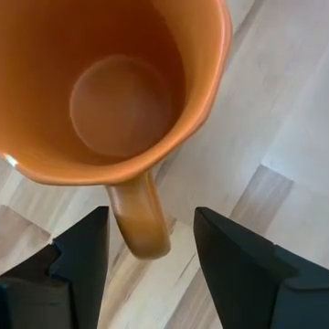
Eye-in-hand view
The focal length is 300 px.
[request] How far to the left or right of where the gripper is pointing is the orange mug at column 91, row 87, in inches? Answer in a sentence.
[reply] The lateral shift required before the jaws line up with the orange mug at column 91, row 87 is 1.1 in left.
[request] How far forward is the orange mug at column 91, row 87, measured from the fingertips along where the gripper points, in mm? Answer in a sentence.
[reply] Measured along the approach axis, the fingertips are short of the orange mug at column 91, row 87 by 67 mm.
